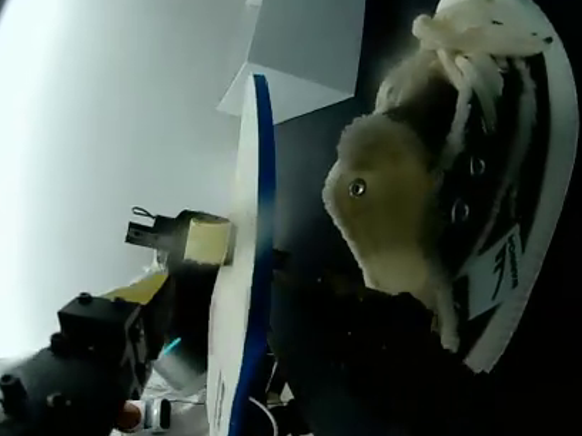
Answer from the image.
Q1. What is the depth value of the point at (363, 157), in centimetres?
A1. about 13.5 centimetres

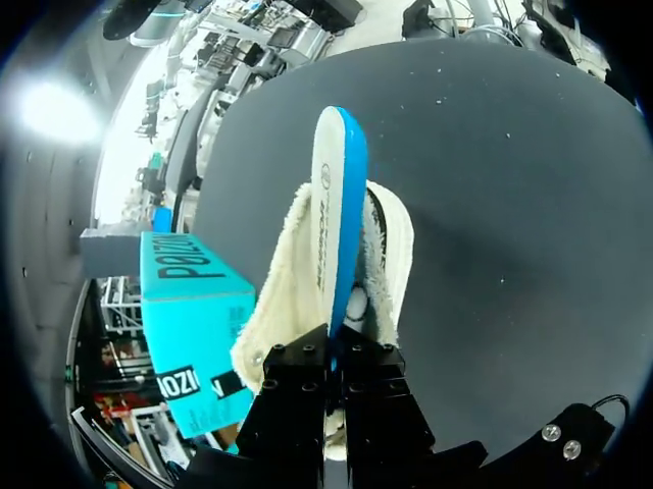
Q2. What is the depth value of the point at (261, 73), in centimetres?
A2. about 147.8 centimetres

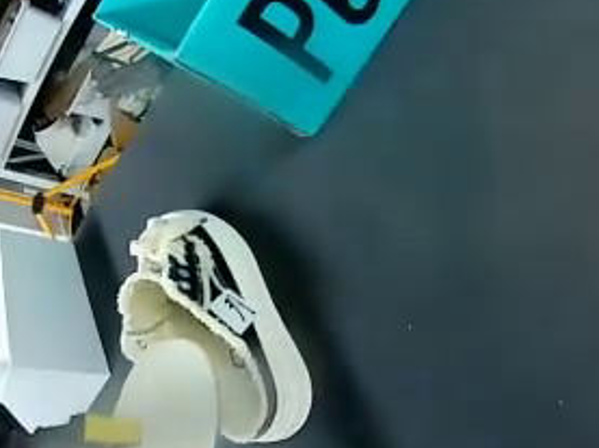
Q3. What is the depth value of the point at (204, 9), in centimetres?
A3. about 29.4 centimetres

